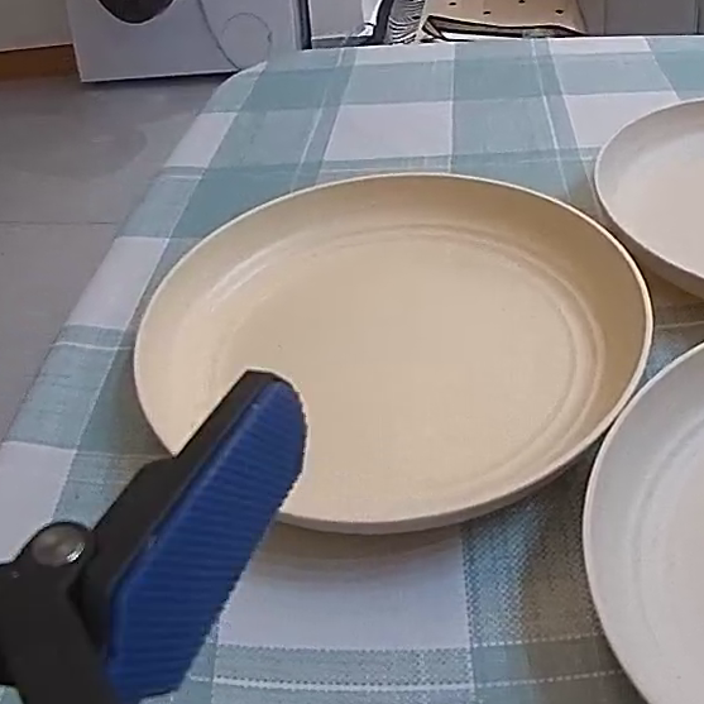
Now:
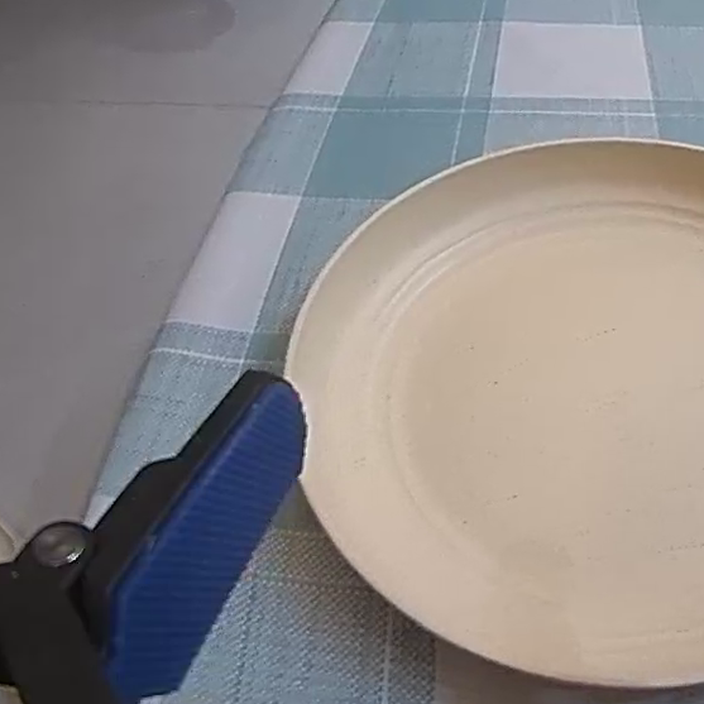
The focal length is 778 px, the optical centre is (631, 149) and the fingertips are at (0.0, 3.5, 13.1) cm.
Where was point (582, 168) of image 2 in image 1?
[372, 200]
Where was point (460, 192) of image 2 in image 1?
[276, 221]
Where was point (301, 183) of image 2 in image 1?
[169, 230]
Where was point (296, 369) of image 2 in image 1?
[144, 357]
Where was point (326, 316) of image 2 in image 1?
[167, 315]
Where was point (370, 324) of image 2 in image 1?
[202, 320]
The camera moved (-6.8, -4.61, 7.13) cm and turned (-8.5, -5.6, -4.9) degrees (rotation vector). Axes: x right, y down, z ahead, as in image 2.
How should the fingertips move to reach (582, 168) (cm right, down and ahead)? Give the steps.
Match in image 1: (372, 200)
Lens distortion: too large to triangulate
Estimated depth ≈ 29.3 cm
Right of the camera = (x − centre x) × depth / focal length = (582 − 631) × 29.3 / 778 = -1.8 cm
Down from the camera = (y − centre y) × depth / focal length = (168 − 149) × 29.3 / 778 = 0.7 cm
From the fingertips = (right, down, depth) − fingertips = (-1.8, 0.7, 29.3) − (0.0, 3.5, 13.1) = (-1.8, -2.8, 16.2) cm
Between the fingers? no
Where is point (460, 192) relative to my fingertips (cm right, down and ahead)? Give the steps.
Match in image 1: (276, 221)
Lens distortion: noticeable, but triangulation still works here
Corrected for the turn = (276, 221) rotated by (8.5, 5.6, 4.9) degrees = (364, 79)
Parallax in y = 79 − 192 = -113 px
Pixels from centre = 79 − 149 = -70 px
Depth = (focal length × move down − pixels from centre × move ahead) / parallax = (778 × (-4.61) − (-70) × 7.13) / (-113) = (-3586.58 − (-499.1)) / (-113) = -3087.48 / (-113) = 27.3 cm
Right of the camera = (x − centre x) × depth / focal length = (460 − 631) × 27.3 / 778 = -6.0 cm
Down from the camera = (y − centre y) × depth / focal length = (192 − 149) × 27.3 / 778 = 1.5 cm
From the fingertips = (right, down, depth) − fingertips = (-6.0, 1.5, 27.3) − (0.0, 3.5, 13.1) = (-6.0, -2.0, 14.2) cm
Between the fingers? no
